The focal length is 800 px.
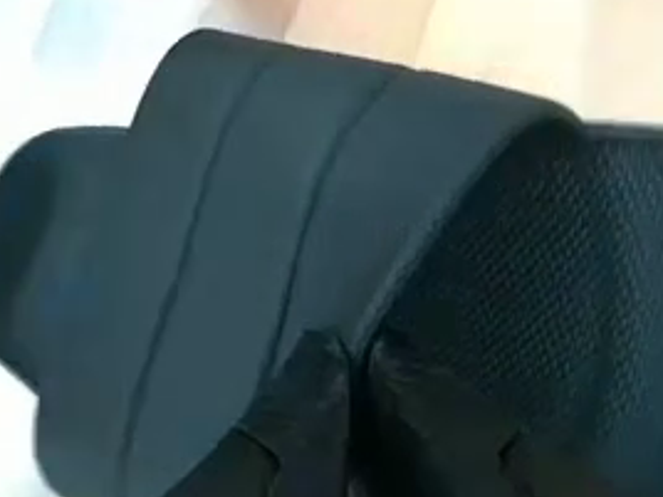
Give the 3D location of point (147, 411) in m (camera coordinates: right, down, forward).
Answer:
(-0.031, 0.027, 0.131)

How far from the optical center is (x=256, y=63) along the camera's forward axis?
145mm

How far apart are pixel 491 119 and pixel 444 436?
55mm

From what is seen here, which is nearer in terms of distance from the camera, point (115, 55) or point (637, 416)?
point (637, 416)

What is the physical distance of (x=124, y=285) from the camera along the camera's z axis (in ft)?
0.470

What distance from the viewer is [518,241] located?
0.388ft

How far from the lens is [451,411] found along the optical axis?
0.081 meters

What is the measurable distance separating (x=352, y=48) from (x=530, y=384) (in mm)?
121

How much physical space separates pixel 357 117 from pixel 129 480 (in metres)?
0.069

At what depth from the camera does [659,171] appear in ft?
0.397

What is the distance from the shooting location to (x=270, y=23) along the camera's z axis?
23.2cm

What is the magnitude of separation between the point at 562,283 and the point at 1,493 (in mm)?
182

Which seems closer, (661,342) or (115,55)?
(661,342)

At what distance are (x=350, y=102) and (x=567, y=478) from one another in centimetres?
7.6

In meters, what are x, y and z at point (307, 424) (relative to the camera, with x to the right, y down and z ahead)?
(-0.002, 0.017, 0.077)

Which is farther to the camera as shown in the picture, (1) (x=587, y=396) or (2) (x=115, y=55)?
(2) (x=115, y=55)

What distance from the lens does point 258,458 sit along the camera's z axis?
7.0 cm

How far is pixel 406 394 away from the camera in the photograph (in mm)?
85

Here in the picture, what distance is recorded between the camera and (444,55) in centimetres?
19.2

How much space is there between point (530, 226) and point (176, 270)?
5.8 cm

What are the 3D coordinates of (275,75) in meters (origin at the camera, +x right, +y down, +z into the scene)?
(-0.010, -0.030, 0.140)
